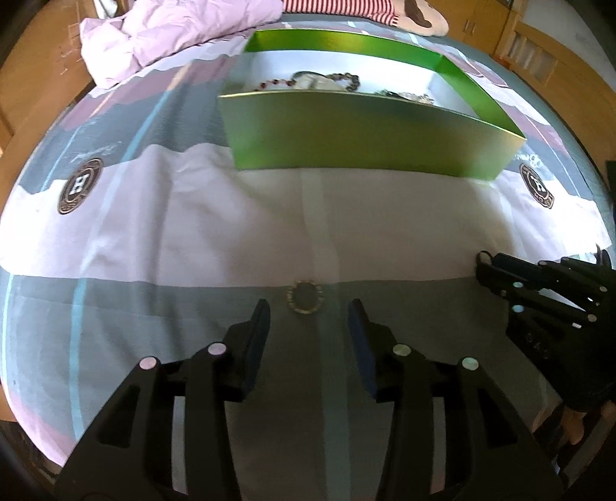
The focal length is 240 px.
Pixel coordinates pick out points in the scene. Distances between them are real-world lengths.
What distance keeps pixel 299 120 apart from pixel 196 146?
0.366ft

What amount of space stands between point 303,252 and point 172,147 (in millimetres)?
169

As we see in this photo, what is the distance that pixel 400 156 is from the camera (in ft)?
0.580

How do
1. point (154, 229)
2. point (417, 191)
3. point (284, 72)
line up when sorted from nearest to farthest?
point (154, 229), point (417, 191), point (284, 72)

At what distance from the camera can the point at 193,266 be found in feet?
0.472

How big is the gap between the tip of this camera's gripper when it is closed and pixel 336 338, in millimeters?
27

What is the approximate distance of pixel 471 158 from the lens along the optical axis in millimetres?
174

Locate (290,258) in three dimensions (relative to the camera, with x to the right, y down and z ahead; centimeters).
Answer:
(-1.1, 0.8, 15.2)

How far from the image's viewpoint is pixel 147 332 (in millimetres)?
121

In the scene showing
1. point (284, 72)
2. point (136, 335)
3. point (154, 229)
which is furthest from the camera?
point (284, 72)

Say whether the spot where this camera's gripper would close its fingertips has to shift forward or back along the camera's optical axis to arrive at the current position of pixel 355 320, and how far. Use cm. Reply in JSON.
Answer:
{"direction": "back", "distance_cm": 3.1}

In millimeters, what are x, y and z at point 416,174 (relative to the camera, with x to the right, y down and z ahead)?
(98, -64, 193)

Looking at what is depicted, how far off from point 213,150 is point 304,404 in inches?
8.27

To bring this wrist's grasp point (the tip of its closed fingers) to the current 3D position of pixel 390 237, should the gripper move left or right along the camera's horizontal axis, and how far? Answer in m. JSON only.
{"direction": "right", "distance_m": 0.059}

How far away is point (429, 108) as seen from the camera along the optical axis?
12.9cm

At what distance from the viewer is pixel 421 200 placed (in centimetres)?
17.9

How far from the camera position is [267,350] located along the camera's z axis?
0.126 metres

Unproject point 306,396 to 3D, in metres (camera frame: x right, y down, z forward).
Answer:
(-0.001, 0.086, 0.115)

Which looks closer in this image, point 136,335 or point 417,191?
point 136,335

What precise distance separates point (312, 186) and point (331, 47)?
0.745ft

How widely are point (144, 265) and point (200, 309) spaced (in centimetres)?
5.7

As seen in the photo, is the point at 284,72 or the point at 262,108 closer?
the point at 262,108

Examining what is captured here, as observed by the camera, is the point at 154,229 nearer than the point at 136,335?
No

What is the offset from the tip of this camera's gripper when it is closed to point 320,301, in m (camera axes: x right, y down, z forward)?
(0.008, -0.001, 0.010)

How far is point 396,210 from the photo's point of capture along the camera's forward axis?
6.83 inches

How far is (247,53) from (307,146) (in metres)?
0.138

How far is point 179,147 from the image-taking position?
0.632 ft
